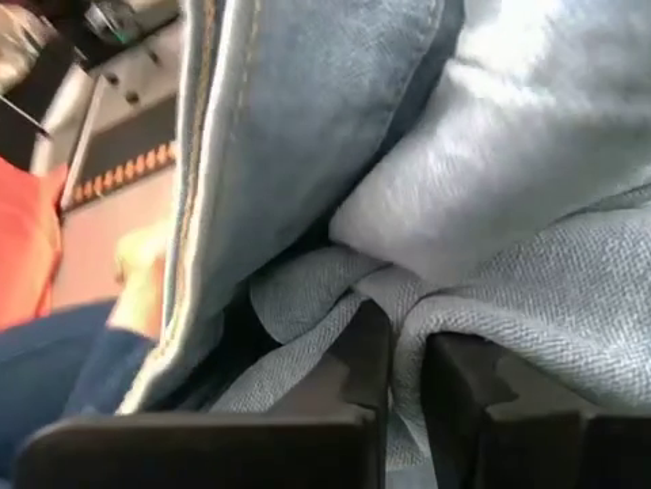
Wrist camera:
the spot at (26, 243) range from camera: 195.5cm
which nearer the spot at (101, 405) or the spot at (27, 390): the spot at (101, 405)
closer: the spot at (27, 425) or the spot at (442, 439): the spot at (442, 439)
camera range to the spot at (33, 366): 54.9cm
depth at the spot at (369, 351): 7.2cm
